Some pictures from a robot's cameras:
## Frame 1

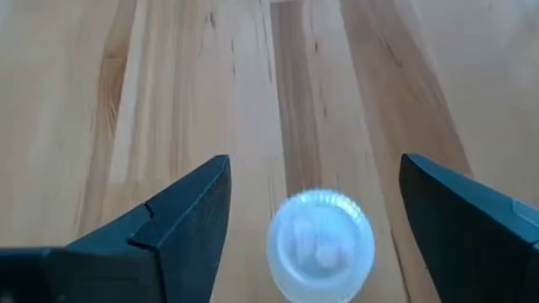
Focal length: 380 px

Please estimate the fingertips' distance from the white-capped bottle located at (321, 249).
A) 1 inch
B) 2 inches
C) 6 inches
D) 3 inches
A) 1 inch

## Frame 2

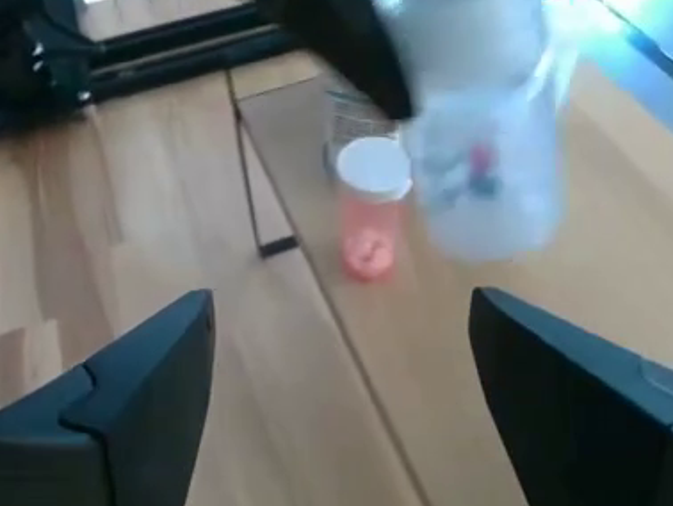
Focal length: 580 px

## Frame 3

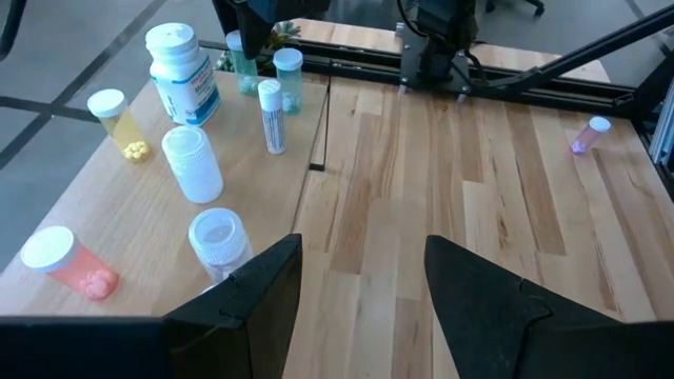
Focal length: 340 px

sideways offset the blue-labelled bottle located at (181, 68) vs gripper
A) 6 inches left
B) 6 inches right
A) 6 inches left

